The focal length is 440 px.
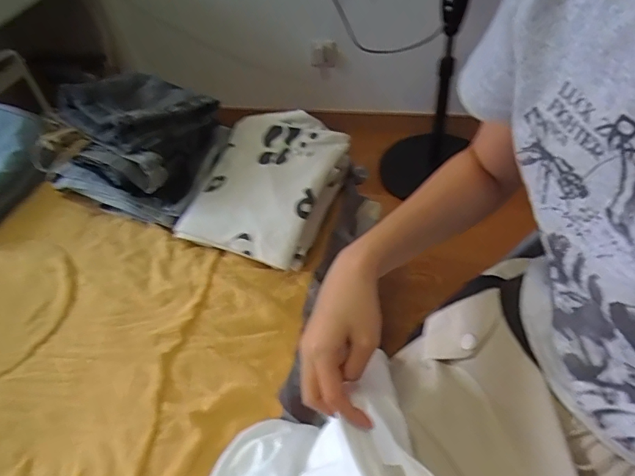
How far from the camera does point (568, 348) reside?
34.0cm

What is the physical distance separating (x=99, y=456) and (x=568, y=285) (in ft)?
1.67

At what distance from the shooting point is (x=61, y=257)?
2.251 ft

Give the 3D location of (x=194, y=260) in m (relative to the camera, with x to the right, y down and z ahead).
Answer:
(-0.189, 0.034, 0.659)

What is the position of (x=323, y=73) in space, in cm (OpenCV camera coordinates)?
(1.8, -56.4, 150.6)

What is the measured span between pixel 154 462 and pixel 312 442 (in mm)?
180

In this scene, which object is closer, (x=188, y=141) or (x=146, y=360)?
(x=146, y=360)

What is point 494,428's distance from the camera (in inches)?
15.37

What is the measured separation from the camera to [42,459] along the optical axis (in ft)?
1.61

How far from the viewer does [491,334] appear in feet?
1.34

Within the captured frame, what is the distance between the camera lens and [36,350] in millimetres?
578

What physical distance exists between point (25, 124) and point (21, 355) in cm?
43.6

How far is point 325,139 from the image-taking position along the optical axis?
702mm

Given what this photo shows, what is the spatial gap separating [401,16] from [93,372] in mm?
1150

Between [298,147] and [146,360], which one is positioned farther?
[298,147]

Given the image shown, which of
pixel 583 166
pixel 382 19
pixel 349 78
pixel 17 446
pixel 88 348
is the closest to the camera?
pixel 583 166

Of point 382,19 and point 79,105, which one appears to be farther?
point 382,19

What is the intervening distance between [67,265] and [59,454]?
29.0 cm

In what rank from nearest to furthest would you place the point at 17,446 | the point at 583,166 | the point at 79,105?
the point at 583,166
the point at 17,446
the point at 79,105

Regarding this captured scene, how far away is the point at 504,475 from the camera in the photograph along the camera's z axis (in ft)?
1.24

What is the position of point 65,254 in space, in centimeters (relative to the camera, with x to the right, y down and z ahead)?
(-41.5, 2.7, 69.3)

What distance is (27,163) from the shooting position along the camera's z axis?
0.75 m

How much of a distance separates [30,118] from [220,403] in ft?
2.11
